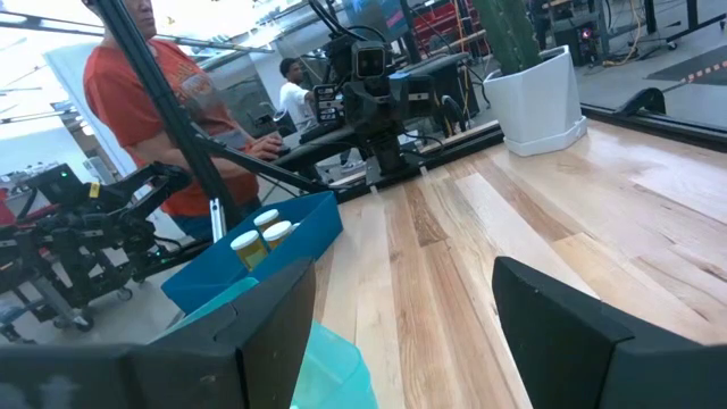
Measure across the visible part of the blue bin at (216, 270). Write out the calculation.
Actual size: about 29.4 cm
Opposite edges: (162, 288), (338, 212)
Size in pixels = sqrt((338 - 162)^2 + (288 - 212)^2) = 192 px
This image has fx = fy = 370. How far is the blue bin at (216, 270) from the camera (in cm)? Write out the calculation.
Depth = focal length * actual size / size in pixels = 370 * 29.4 / 192 = 56.7 cm
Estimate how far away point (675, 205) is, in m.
0.369
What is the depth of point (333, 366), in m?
0.310
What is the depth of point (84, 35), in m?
3.531
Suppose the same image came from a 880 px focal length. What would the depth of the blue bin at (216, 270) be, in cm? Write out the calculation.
Depth = focal length * actual size / size in pixels = 880 * 29.4 / 192 = 134.8 cm
